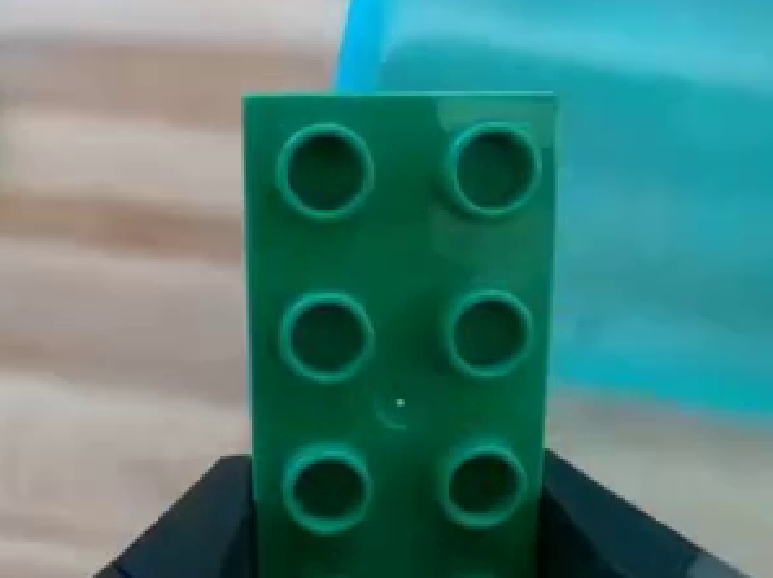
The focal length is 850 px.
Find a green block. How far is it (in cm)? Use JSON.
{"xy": [400, 371], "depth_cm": 8.7}
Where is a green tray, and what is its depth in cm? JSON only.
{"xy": [725, 219], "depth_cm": 26.7}
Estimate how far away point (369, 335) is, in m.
0.08
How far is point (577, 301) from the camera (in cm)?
26.4
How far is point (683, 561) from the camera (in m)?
0.07
